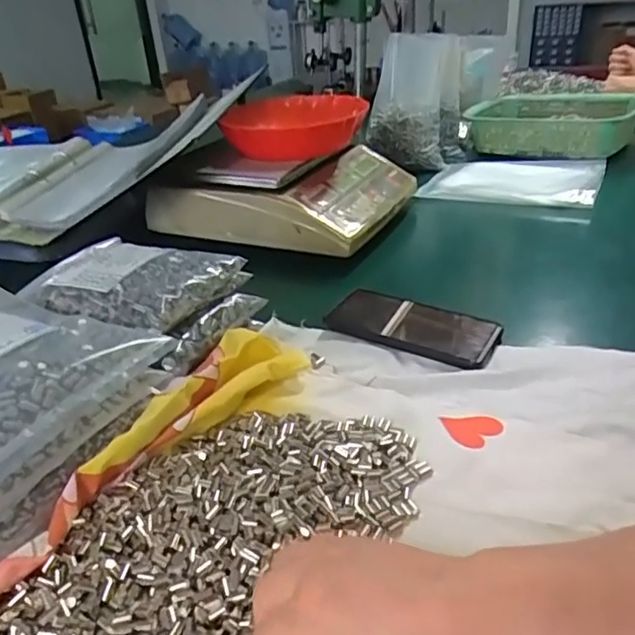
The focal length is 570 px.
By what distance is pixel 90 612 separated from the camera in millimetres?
311

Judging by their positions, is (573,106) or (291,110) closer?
(291,110)

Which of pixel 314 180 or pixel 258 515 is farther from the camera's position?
pixel 314 180

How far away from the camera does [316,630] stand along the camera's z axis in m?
0.248

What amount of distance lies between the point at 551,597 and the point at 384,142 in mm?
899

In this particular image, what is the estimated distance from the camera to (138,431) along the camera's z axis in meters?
0.411

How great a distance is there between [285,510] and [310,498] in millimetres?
21

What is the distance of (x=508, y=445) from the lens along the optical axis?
0.428m

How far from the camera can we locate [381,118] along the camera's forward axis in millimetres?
1008

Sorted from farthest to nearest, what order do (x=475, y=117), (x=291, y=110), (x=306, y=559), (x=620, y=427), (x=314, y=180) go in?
(x=475, y=117), (x=291, y=110), (x=314, y=180), (x=620, y=427), (x=306, y=559)

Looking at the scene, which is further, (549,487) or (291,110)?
(291,110)

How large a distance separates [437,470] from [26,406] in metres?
0.276

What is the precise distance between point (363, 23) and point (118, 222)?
0.898m

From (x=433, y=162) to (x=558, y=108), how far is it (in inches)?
11.83

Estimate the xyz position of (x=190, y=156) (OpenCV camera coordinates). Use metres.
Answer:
(-0.195, -0.247, 0.881)

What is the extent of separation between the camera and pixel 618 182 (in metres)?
1.044

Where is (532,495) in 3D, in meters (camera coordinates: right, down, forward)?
(0.144, 0.119, 0.385)

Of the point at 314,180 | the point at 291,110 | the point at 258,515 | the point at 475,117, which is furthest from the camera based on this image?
the point at 475,117

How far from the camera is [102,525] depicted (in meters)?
0.377

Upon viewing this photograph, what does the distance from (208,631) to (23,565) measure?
4.61 inches

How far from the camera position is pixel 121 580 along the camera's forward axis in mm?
328

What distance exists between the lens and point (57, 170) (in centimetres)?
91.1

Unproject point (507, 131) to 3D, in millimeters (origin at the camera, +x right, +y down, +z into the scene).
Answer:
(342, -335, 1036)
